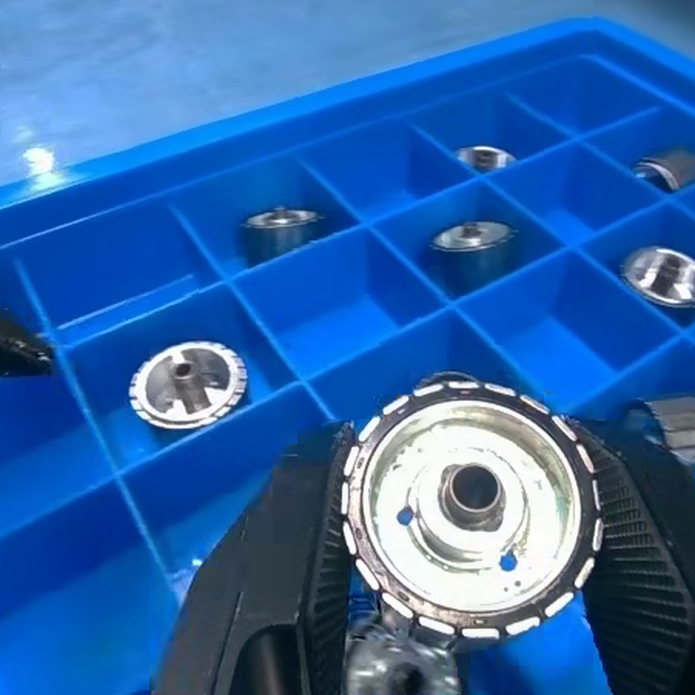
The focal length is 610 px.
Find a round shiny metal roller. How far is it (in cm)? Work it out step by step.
Location: (469, 501)
Edges: (459, 381), (482, 638)
Apparent size = sqrt((482 - 459)**2 + (638 - 381)**2) = 258 px
Actual size ~ 3.5 cm
Depth = focal length * actual size / apparent size = 610 * 3.5 / 258 = 8.3 cm
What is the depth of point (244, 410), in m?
0.17
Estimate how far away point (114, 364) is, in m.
0.19
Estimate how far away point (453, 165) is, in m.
0.24
